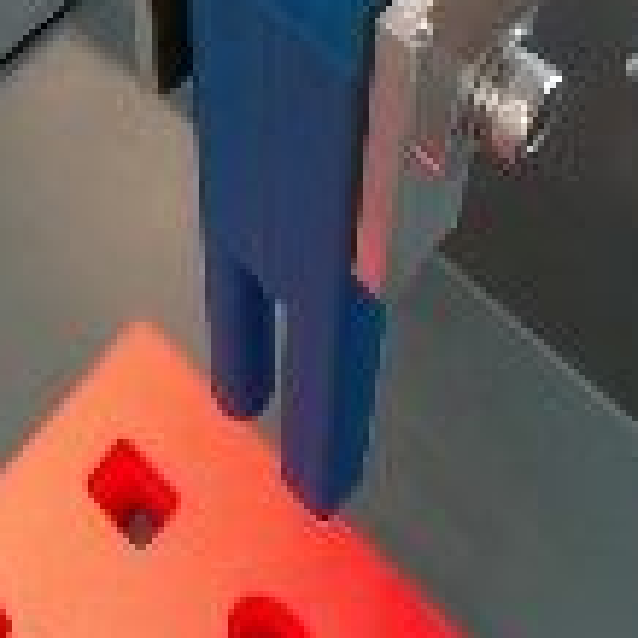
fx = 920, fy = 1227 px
Q1. How far apart, point to point, are point (x=488, y=494) and the grip at (x=289, y=73)? Tell me briefly.
A1. It comes to 32.4 cm.

Q2. i need the depth for the grip at (x=289, y=73)
Tell me briefly.
A2. Estimated at 13.1 cm.

Q3. how about point (x=605, y=190), is it farther than 30 cm from the camera
True or false?
A3. True.

Q4. Looking at this photo, what's the depth of point (x=90, y=283)? Tell me briefly.
A4. I'd estimate 47.9 cm.

Q5. What distance is point (x=330, y=558) from the camera at? Tell me briefly.
A5. I'd estimate 36.1 cm.

Q6. How far from the camera would you say point (x=488, y=494) is? Tell me briefly.
A6. 43.1 cm.

Q7. Measure how much further back point (x=166, y=166) is relative to point (x=453, y=553). Tell me briefly.
A7. My estimate is 10.1 cm.

